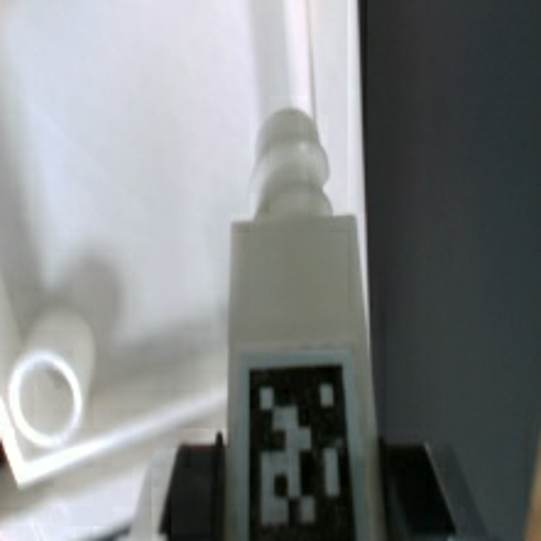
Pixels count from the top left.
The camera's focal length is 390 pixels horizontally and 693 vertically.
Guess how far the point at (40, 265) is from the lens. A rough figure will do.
20 cm

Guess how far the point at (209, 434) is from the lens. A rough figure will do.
21 cm

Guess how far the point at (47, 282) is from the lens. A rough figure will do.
20 cm

